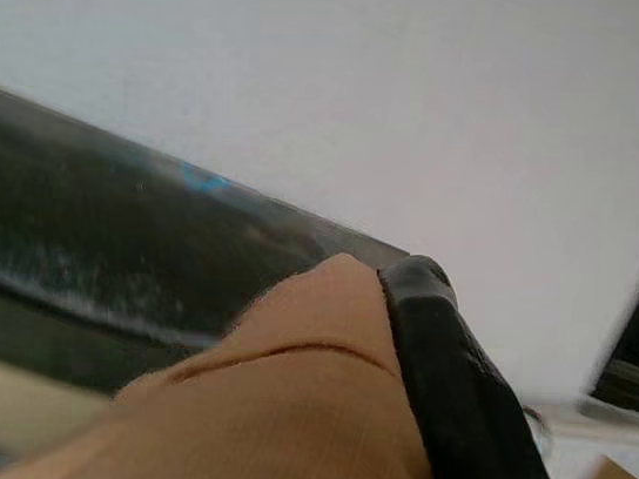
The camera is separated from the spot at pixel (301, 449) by 6 centimetres.
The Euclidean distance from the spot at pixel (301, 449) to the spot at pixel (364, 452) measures 1 centimetre.
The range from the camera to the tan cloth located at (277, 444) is 6 centimetres.
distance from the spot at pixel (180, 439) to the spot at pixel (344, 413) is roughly 2 centimetres
